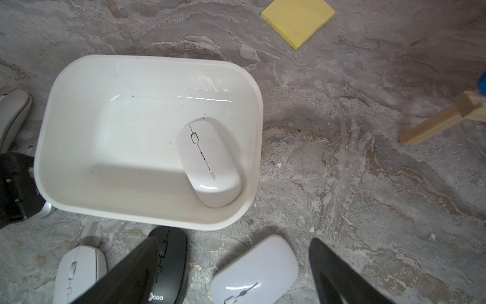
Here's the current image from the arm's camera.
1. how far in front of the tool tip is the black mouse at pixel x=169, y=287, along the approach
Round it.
5 cm.
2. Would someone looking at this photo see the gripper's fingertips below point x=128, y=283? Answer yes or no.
No.
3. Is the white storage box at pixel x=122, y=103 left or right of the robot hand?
Left.
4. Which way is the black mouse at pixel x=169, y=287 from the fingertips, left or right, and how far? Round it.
7 cm left.
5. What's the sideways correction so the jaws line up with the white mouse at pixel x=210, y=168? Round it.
3 cm left.
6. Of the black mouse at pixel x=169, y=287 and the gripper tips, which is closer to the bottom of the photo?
The black mouse at pixel x=169, y=287.
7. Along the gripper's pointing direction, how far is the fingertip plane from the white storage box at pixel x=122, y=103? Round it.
19 cm.
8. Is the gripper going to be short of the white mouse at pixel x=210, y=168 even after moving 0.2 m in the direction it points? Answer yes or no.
No.
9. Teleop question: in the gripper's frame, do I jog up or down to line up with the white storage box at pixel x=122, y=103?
Up.
